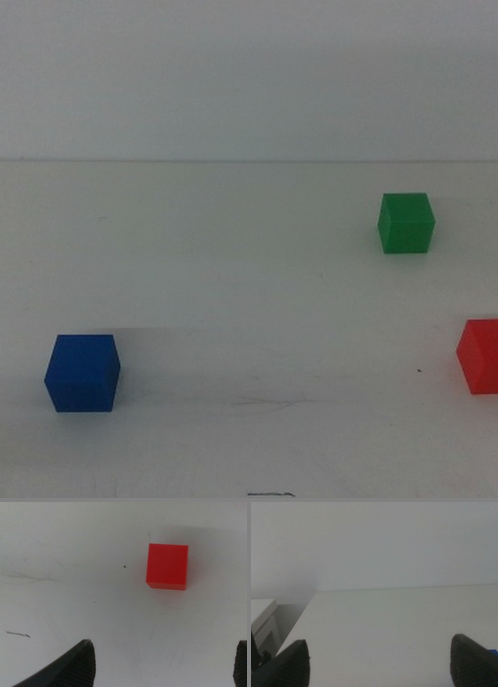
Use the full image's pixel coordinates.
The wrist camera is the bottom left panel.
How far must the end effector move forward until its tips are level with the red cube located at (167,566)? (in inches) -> Approximately 6.8 inches.
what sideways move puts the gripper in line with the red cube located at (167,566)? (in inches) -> Right by 0.4 inches.
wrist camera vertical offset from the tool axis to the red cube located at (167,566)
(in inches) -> Up by 0.3 inches.
